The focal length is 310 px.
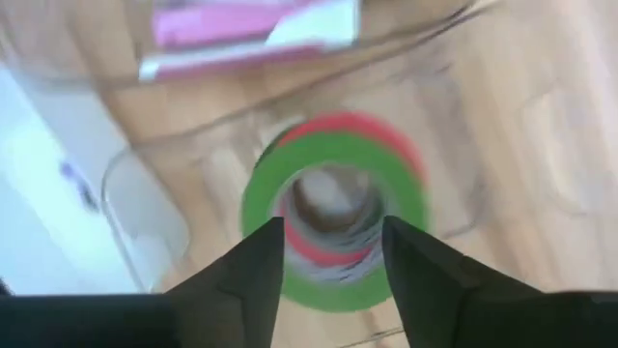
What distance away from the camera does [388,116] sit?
0.260 meters

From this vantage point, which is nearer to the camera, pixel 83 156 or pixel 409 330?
pixel 409 330

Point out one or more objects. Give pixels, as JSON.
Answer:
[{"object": "red ring", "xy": [346, 122]}, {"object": "green tape ring", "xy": [258, 202]}]

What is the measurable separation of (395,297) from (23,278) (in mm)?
319

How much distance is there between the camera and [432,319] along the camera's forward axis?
7.3cm

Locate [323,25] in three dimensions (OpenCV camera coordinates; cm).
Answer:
(1.2, -10.4, 21.6)

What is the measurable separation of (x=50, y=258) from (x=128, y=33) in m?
0.219

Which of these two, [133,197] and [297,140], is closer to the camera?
[297,140]

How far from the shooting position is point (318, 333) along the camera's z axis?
30.0cm

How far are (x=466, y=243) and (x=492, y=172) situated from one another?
6.5 centimetres

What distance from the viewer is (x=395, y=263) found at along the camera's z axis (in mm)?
92

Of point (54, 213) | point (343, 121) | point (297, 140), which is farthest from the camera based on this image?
point (54, 213)

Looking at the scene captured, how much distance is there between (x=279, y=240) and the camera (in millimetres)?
89

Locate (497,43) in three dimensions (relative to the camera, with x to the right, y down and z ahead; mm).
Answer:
(151, -104, 244)

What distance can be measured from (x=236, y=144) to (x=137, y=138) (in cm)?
9.0

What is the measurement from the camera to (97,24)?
0.264 meters

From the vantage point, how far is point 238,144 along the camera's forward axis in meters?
0.273

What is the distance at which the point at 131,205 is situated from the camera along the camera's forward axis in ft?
0.869
